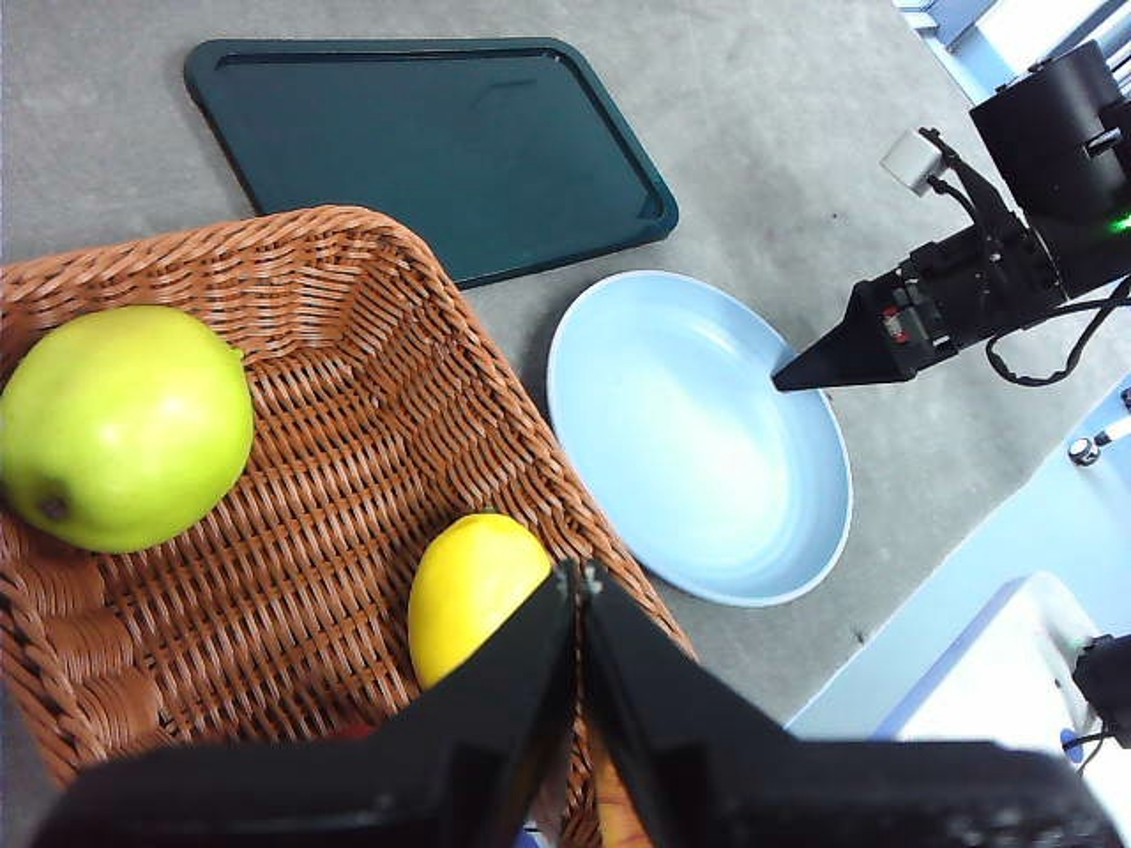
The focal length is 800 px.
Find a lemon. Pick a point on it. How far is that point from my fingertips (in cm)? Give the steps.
Where the fingertips would meet: pixel (578, 587), depth: about 13.3 cm
Lemon: pixel (474, 587), depth: about 28.6 cm
Forward = object depth - fingertip depth = 28.6 - 13.3 = 15.3 cm
Right of the fingertips: about -3.7 cm
Down from the fingertips: about 3.1 cm
Straight-line distance = sqrt(forward^2 + right^2 + down^2) = sqrt(15.3^2 + (-3.7)^2 + 3.1^2) = 16.0 cm
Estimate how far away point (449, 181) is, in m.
0.456
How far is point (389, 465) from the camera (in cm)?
35.0
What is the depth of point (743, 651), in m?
0.414
